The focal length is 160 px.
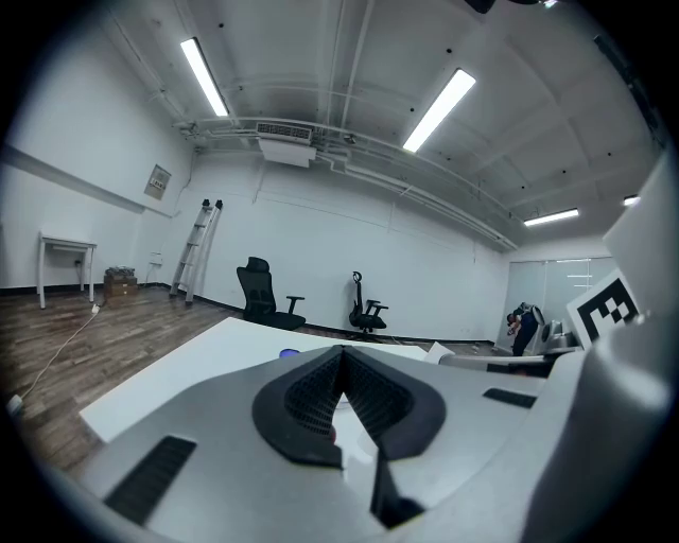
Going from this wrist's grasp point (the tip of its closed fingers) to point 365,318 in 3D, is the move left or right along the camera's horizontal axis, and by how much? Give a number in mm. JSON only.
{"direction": "right", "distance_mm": 370}

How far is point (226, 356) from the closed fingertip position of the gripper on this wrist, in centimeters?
42.4

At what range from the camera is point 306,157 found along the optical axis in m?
2.287

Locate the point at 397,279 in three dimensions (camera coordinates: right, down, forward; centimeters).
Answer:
(107.2, 15.4, 293.0)

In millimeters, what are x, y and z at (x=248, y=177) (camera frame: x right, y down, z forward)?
(-1760, -1804, 2583)

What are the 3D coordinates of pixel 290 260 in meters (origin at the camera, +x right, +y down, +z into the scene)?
(-0.863, -0.189, 2.680)

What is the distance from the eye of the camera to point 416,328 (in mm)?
2984

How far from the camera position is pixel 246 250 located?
2.575 m

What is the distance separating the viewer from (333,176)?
2.810 meters

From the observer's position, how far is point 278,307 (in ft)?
8.673

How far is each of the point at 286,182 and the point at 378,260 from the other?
223.1 centimetres

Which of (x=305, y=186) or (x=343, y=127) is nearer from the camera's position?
(x=343, y=127)

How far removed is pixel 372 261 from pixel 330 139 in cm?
222.6

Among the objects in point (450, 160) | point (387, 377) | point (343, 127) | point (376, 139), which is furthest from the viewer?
point (450, 160)

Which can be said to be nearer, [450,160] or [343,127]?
[343,127]

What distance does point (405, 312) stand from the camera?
295.0 cm

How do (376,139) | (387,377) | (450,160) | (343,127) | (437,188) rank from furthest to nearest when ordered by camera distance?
1. (437,188)
2. (450,160)
3. (343,127)
4. (376,139)
5. (387,377)

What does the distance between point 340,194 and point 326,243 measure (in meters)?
0.974

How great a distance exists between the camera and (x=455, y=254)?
314.6 centimetres

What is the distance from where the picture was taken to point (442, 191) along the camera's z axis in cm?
292.4

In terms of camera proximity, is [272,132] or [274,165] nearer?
[272,132]

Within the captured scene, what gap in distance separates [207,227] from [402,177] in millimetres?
3673

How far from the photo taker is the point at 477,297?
3.234 m

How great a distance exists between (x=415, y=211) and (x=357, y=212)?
1.259 meters

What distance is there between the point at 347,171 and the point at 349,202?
584 millimetres

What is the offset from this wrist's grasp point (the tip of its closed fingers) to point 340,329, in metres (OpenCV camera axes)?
(-0.016, 0.985, 2.663)

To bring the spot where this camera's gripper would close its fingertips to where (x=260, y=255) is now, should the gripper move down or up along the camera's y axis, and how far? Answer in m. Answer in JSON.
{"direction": "up", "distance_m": 0.337}
